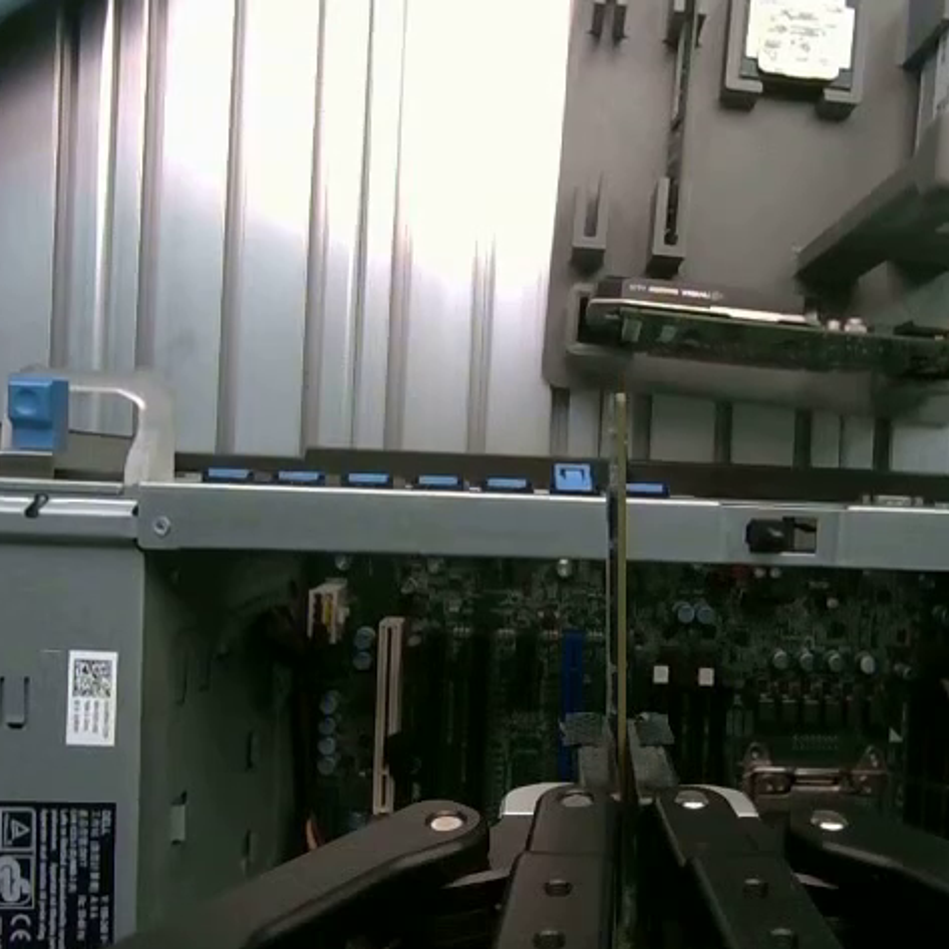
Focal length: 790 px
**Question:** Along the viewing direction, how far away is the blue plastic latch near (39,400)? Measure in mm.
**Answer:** 213 millimeters

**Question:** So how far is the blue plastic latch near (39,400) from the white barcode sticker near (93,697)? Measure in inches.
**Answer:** 3.2 inches

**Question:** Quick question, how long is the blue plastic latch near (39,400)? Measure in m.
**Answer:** 0.021 meters

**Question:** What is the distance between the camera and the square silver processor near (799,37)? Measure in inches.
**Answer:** 14.2 inches

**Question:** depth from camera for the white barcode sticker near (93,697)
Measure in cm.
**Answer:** 21.4 centimeters

